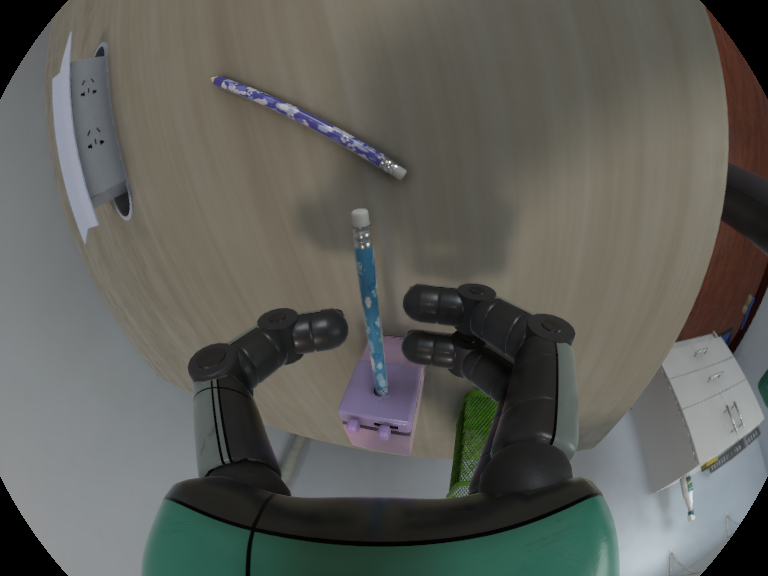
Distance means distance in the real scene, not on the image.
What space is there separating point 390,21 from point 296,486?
1794 millimetres

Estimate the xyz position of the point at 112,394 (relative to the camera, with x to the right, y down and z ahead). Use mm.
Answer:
(-948, 372, 479)

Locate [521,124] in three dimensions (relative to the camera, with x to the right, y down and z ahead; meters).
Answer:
(0.070, -0.083, 0.100)

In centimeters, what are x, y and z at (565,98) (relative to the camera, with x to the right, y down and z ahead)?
(9.3, -9.7, 8.3)

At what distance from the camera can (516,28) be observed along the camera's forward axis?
6.9cm

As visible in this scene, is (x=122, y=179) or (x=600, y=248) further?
(x=122, y=179)

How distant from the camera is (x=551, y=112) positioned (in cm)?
9.0

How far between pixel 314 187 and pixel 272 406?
0.366 metres

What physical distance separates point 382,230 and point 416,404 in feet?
0.384

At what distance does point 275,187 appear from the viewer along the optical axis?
0.152 meters

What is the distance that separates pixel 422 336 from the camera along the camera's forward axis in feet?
0.363

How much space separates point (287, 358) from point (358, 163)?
0.108m

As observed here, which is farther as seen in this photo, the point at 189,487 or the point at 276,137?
the point at 276,137

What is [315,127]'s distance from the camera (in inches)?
4.68

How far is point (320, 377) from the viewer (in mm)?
267

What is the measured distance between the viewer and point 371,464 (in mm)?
1254

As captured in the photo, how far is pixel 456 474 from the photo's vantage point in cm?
17.4

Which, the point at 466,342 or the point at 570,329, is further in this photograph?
the point at 466,342

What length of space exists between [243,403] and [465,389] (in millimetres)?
209

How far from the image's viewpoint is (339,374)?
253 mm

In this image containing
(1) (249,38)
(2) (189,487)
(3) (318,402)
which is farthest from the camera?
(3) (318,402)

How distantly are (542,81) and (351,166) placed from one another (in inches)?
4.60

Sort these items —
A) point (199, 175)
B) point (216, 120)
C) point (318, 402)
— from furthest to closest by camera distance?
point (318, 402) → point (199, 175) → point (216, 120)
